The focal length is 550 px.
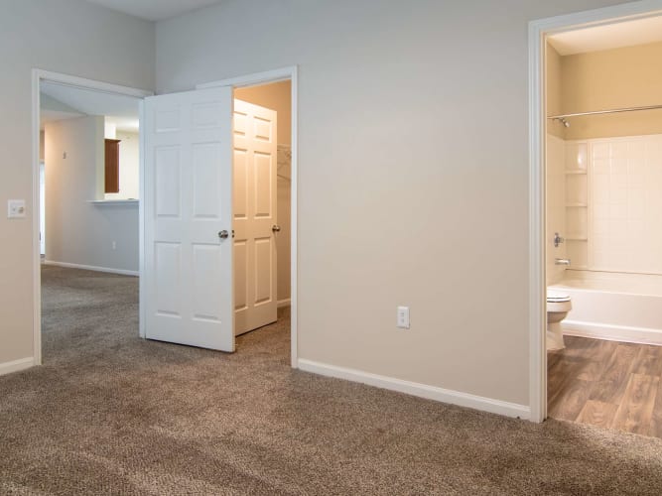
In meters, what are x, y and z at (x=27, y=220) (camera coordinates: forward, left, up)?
(3.60, 2.03, 0.18)

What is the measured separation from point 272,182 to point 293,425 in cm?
278

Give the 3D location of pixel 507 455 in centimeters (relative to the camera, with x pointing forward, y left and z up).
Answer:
(237, -76, -90)

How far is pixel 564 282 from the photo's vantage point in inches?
213

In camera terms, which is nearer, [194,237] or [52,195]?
[194,237]

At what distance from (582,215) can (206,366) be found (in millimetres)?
4195

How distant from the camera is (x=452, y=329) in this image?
3055 mm

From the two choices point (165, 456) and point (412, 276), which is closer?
point (165, 456)

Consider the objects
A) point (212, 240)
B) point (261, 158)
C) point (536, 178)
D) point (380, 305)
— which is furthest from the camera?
point (261, 158)

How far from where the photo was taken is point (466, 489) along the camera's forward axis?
6.79 feet

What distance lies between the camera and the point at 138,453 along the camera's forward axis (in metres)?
2.35

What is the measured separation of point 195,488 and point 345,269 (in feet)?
5.62

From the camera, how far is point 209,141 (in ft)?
13.3

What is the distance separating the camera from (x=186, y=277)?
422cm

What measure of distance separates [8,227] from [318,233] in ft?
6.62

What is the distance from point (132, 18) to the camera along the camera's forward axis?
427 centimetres

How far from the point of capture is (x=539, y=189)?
2761 millimetres

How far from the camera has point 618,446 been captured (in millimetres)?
2481

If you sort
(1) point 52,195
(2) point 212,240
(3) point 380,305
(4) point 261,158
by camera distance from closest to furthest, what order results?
(3) point 380,305, (2) point 212,240, (4) point 261,158, (1) point 52,195

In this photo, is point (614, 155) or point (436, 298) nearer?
point (436, 298)

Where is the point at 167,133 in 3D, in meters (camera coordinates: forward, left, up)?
(4.26, 1.29, 0.90)

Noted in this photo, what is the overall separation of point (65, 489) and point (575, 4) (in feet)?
10.1

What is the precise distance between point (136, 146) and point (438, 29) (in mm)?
9966
